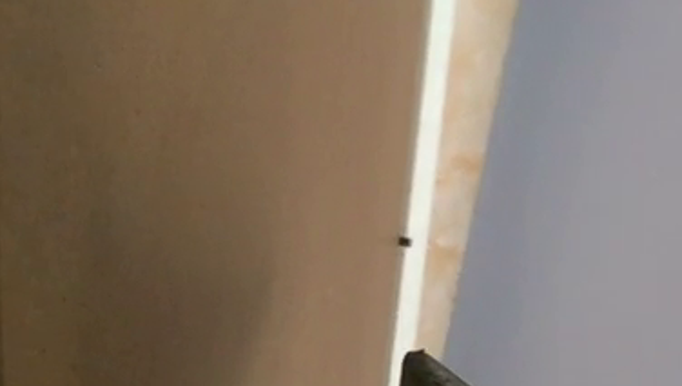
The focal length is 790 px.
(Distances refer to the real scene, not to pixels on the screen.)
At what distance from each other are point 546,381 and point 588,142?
0.490ft

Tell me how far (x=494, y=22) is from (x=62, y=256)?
386 mm

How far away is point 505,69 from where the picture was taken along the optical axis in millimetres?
464

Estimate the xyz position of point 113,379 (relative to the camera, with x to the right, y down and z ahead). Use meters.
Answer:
(-0.030, 0.024, 0.099)

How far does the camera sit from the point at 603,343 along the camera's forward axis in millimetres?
474

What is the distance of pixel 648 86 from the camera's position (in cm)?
47.0

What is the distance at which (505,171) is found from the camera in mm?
484

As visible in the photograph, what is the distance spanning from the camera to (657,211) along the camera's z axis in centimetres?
46.1

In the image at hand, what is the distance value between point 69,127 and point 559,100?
451mm

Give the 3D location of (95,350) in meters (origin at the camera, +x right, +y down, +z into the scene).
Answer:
(-0.030, 0.019, 0.093)

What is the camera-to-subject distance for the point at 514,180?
492 mm

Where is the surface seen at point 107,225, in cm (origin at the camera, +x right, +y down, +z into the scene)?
(-2.9, 0.4, 9.4)

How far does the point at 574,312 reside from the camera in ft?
1.596

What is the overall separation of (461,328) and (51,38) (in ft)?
1.431

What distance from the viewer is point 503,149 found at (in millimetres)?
478

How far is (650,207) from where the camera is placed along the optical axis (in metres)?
0.463
